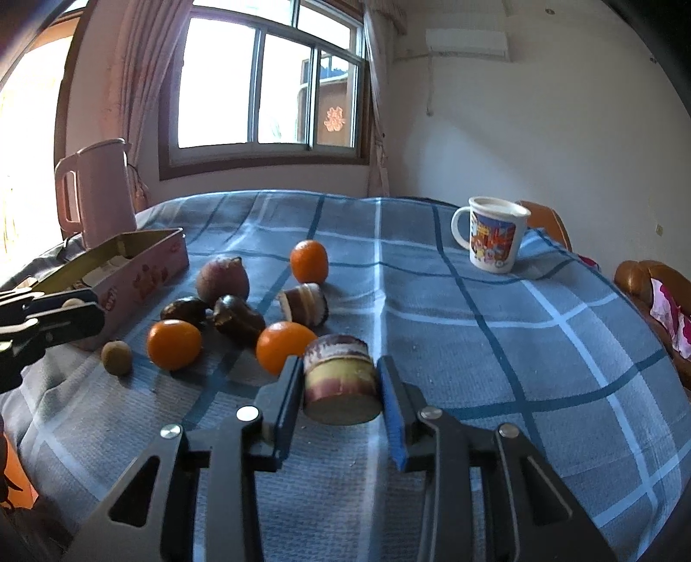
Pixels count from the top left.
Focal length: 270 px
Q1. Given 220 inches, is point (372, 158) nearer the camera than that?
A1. yes

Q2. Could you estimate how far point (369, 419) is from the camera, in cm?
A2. 10.5

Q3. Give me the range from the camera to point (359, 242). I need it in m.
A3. 0.399

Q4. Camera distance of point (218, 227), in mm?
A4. 433

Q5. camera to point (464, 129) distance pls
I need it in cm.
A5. 185.9

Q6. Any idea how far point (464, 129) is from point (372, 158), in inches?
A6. 37.3

